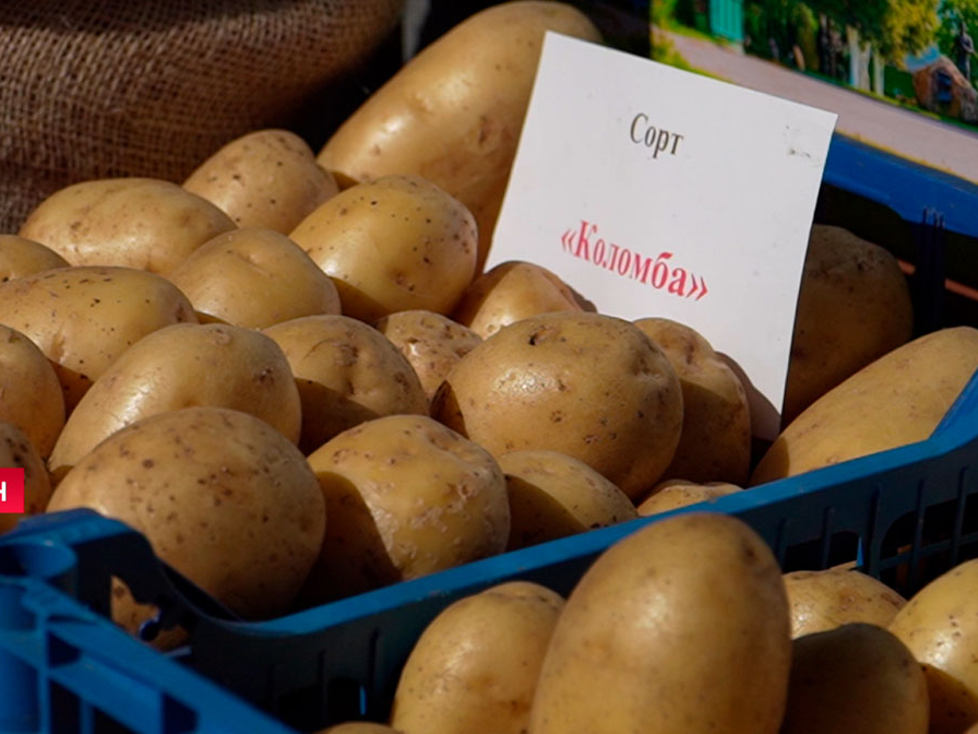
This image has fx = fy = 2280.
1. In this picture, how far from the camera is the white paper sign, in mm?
823 mm.
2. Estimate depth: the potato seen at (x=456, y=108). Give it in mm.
928 mm.
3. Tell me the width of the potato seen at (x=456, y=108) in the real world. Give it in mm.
62 mm.
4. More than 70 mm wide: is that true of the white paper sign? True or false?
True.
